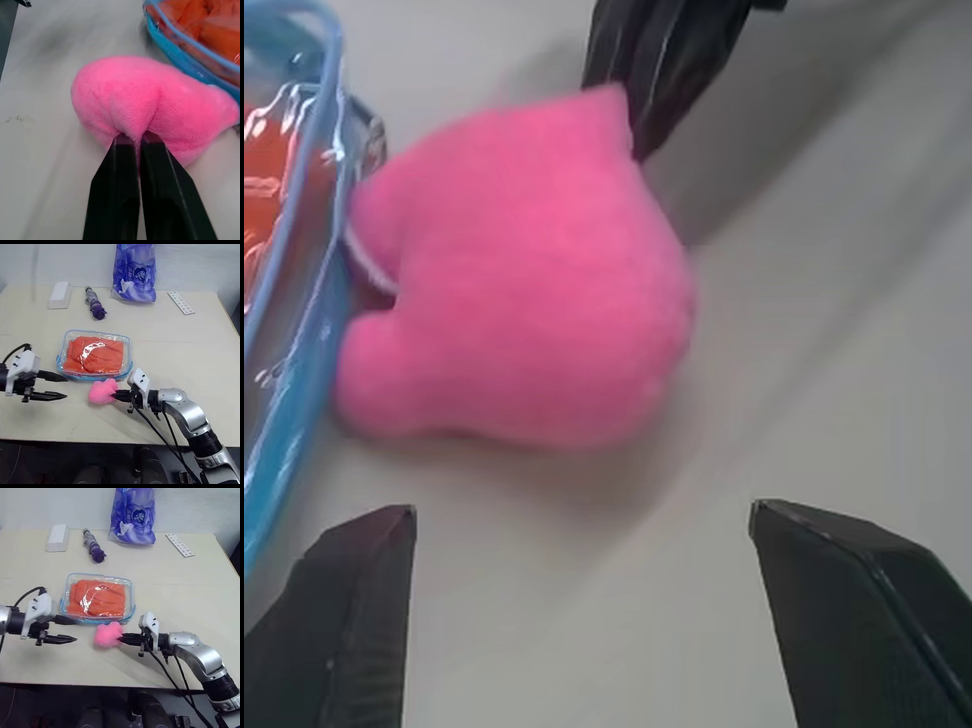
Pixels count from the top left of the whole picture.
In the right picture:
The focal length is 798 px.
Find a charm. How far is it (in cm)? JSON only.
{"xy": [520, 288], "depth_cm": 17.2}
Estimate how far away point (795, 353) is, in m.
0.197
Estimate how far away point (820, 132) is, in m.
0.233
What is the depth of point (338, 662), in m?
0.063
